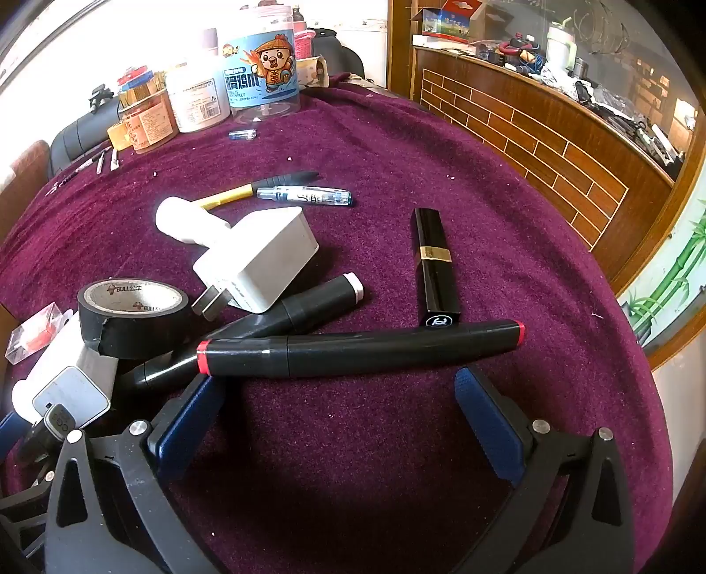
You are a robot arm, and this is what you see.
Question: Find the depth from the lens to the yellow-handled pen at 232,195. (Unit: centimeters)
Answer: 18.4 centimeters

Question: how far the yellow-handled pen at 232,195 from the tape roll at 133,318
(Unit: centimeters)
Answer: 13.0 centimeters

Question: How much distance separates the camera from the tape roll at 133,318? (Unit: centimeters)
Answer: 8.3 centimeters

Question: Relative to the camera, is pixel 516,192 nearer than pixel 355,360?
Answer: no

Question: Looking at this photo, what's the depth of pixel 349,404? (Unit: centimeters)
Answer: 10.5 centimeters

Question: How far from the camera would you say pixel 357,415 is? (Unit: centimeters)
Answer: 10.2 centimeters

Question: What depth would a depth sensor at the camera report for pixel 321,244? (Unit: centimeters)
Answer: 15.9 centimeters

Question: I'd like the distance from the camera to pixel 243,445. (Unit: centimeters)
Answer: 9.4 centimeters

